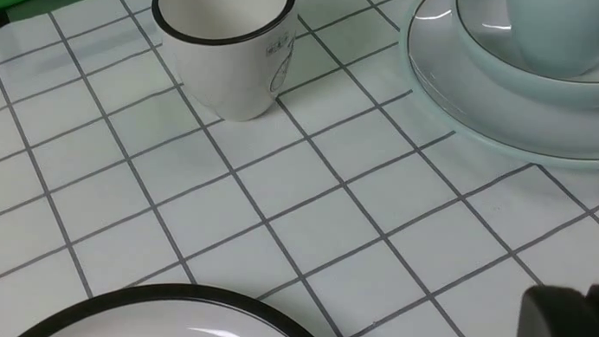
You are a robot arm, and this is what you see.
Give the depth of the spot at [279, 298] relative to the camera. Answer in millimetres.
about 378 millimetres
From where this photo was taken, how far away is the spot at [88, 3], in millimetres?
about 532 millimetres
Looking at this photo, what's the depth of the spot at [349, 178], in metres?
about 0.423 metres
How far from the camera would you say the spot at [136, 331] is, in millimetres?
about 356 millimetres
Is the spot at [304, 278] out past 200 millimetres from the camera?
yes
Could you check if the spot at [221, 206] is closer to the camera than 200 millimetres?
no
